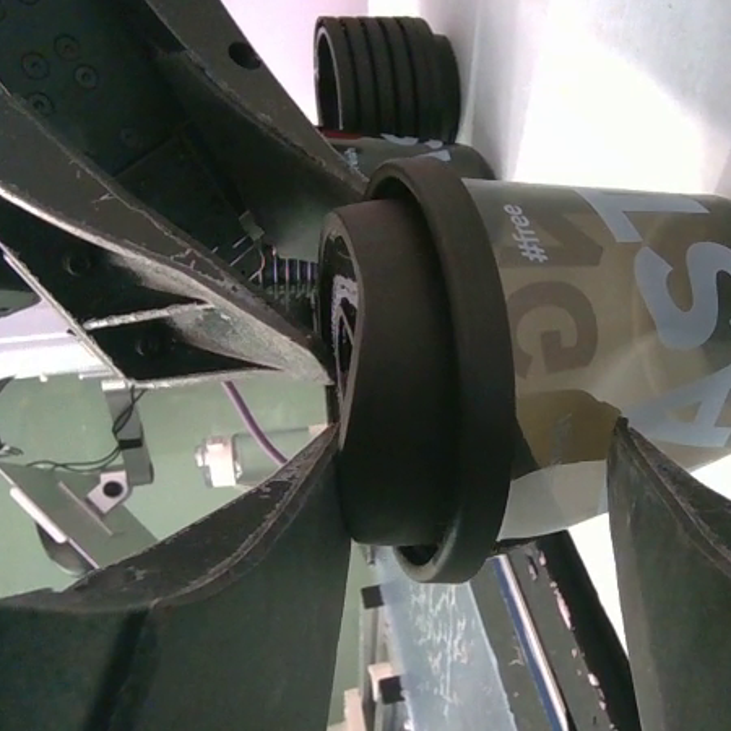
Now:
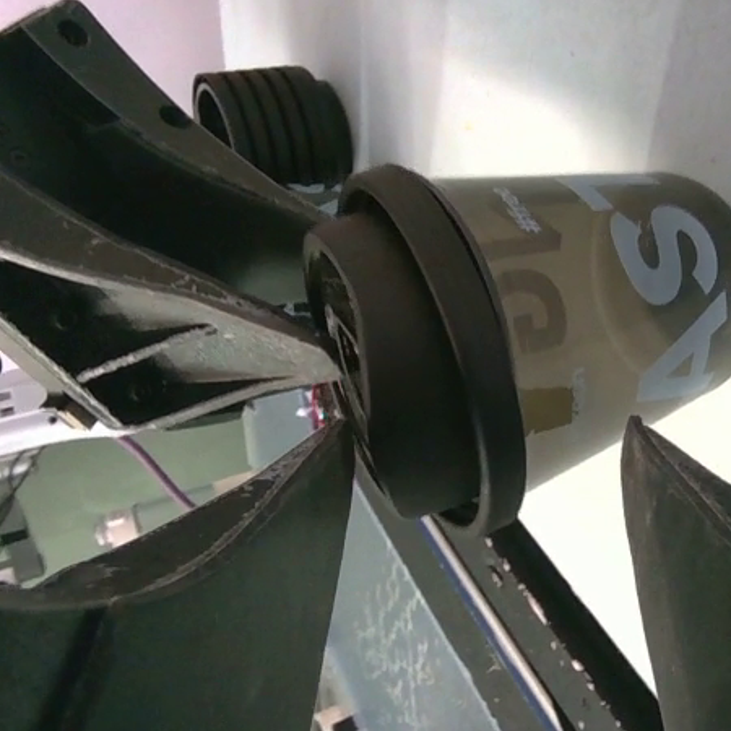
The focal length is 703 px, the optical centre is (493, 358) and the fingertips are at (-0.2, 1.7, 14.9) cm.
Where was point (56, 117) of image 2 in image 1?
[129, 37]
